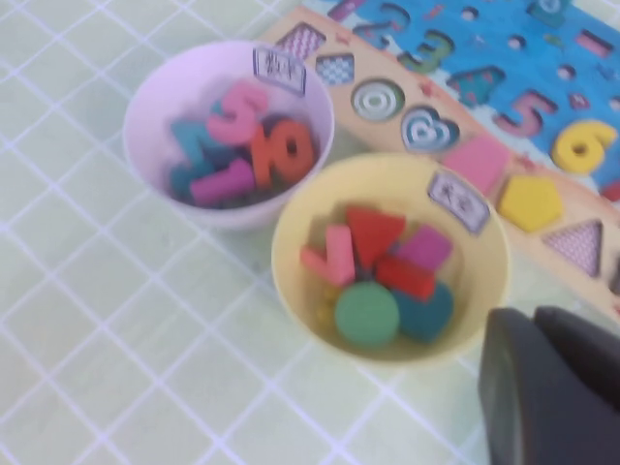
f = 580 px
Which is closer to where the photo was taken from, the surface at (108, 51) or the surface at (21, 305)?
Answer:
surface at (21, 305)
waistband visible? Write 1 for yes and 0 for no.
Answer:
0
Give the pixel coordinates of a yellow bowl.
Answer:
(292, 263)
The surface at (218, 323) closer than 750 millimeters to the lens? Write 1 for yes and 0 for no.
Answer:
1
